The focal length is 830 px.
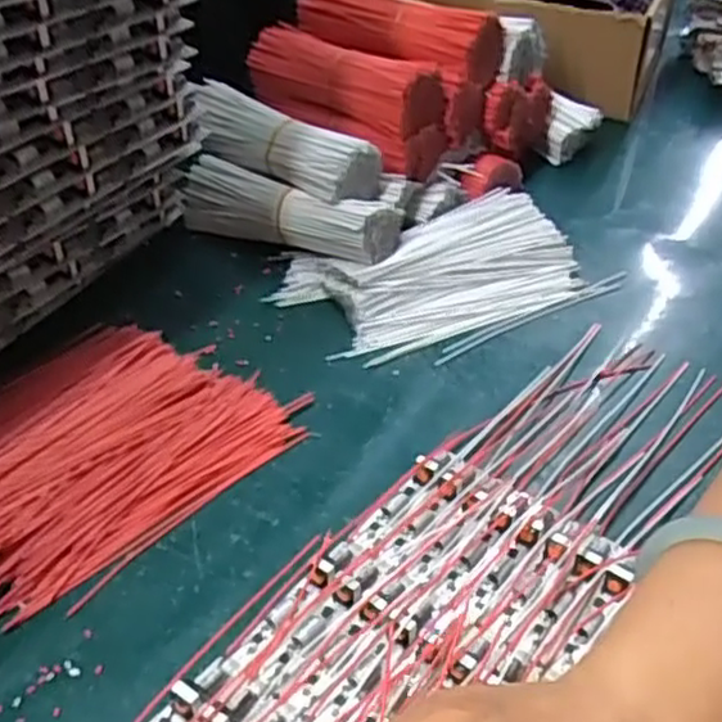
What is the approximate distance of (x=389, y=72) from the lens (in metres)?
0.517

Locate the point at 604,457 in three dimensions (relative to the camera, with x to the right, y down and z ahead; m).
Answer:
(0.124, 0.050, 0.408)

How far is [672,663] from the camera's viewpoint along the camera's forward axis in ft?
0.818

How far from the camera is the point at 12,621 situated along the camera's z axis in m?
0.343

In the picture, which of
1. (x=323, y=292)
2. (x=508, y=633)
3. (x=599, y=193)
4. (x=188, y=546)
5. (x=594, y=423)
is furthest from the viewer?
(x=599, y=193)

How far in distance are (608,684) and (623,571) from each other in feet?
0.336

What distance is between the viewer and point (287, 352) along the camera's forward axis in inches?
18.72

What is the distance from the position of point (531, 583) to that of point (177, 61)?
340mm

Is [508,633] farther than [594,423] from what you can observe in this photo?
No

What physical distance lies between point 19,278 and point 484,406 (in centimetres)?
25.9

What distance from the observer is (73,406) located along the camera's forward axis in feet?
1.374

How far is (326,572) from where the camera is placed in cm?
34.8

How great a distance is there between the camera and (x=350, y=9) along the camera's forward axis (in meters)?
0.589

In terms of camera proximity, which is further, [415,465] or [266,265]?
[266,265]

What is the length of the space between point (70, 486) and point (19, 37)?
193mm

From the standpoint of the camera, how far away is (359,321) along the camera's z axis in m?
0.487

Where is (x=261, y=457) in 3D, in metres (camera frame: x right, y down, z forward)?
(-0.048, 0.049, 0.411)

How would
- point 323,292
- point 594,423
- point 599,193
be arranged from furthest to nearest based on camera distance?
point 599,193, point 323,292, point 594,423

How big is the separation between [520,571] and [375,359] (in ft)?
0.541

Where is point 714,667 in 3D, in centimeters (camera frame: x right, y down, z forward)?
(11.4, 9.8, 24.7)

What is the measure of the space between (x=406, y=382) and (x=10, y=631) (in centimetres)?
22.5

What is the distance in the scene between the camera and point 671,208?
591 millimetres
